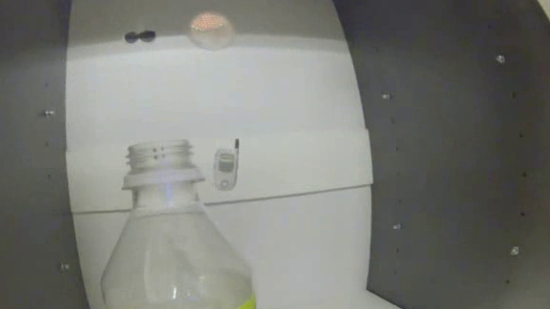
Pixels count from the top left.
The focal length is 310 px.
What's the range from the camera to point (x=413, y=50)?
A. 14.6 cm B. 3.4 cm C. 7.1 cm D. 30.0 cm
D
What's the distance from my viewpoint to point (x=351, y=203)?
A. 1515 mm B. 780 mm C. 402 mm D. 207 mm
C
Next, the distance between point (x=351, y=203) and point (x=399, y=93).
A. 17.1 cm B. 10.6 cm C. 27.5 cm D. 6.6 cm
A
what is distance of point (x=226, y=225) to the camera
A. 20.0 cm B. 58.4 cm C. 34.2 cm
C
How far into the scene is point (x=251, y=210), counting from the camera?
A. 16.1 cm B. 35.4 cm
B
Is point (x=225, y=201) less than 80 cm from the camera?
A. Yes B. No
A
